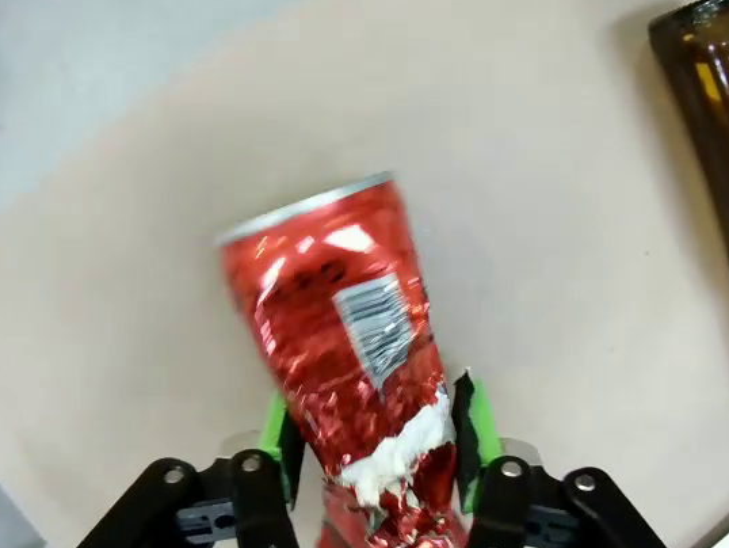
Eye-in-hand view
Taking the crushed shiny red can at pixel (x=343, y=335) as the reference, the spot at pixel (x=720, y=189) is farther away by 3.0 centimeters.
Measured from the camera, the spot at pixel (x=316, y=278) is 12.1 centimeters away.
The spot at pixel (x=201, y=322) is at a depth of 15.6 centimeters.
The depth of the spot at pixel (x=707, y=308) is 17.5 centimeters.
